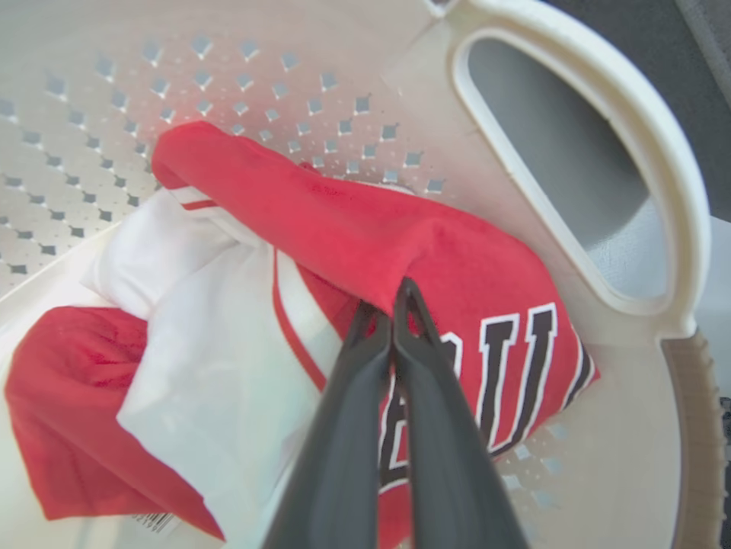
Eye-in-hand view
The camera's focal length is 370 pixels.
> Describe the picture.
A dark gripper reaches down to red and white fabric lying in a white plastic basket with small holes in its side.
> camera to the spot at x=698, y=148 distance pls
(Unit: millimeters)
224 mm
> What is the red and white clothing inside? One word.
Basket
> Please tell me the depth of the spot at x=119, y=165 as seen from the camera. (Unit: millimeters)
152 mm
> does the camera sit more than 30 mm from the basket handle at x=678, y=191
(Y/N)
Y
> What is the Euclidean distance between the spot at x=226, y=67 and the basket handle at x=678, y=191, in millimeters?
129 mm
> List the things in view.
A white plastic basket with a handle, red and white fabric with black lettering, and a dark gripper.
